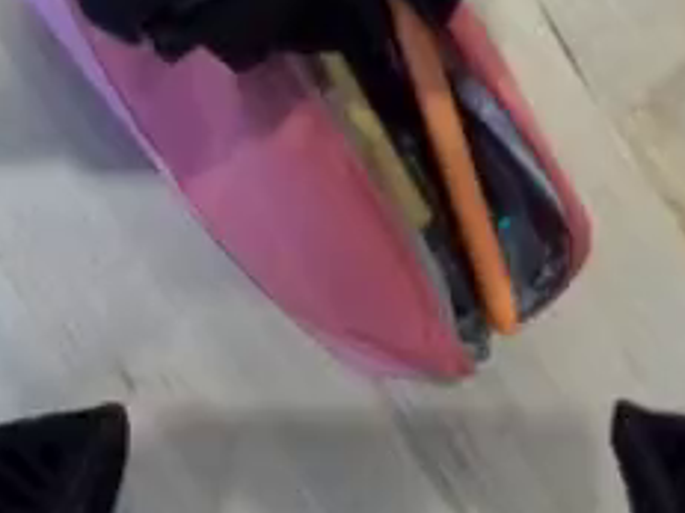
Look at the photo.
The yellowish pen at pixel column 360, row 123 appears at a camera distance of 338 mm.
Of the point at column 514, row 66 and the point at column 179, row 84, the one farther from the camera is the point at column 514, row 66.
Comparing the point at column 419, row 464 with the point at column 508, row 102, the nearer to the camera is the point at column 508, row 102.
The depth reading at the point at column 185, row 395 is 402 mm.
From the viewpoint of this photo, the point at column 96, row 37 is 373 mm away.
